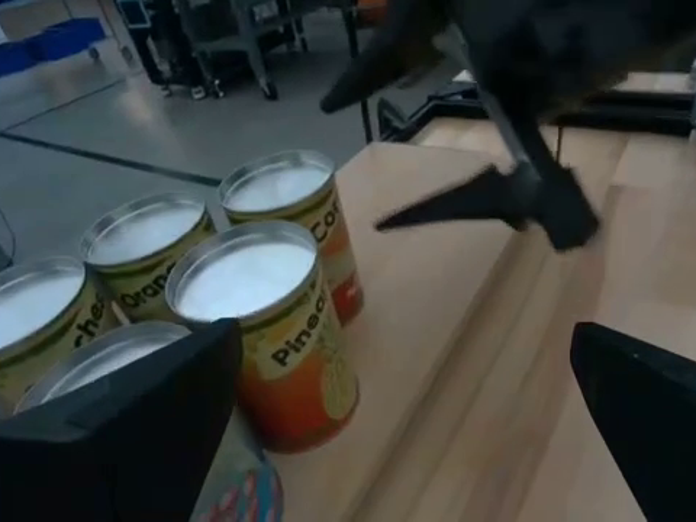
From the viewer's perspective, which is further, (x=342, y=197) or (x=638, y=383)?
(x=342, y=197)

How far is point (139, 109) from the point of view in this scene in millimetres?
3754

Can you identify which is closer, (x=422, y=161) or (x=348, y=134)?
(x=422, y=161)

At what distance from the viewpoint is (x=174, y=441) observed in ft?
0.26

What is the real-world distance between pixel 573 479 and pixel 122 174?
118.02 inches

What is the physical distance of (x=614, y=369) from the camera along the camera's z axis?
0.09 meters

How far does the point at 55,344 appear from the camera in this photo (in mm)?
206

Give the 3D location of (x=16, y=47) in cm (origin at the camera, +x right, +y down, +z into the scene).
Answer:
(-270.0, -174.7, 398.2)

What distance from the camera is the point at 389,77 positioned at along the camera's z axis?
0.26 m

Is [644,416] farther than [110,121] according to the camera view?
No

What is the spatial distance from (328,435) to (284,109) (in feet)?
10.24

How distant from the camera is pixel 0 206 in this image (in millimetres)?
2770

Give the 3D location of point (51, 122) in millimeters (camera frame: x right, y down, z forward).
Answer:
(-2384, -1116, 3908)

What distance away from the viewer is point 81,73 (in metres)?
4.81

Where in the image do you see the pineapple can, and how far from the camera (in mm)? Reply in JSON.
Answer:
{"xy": [271, 313], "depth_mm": 187}

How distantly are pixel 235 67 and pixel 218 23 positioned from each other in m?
0.36

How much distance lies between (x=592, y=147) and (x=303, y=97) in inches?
117.77

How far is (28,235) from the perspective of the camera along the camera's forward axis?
7.951 feet
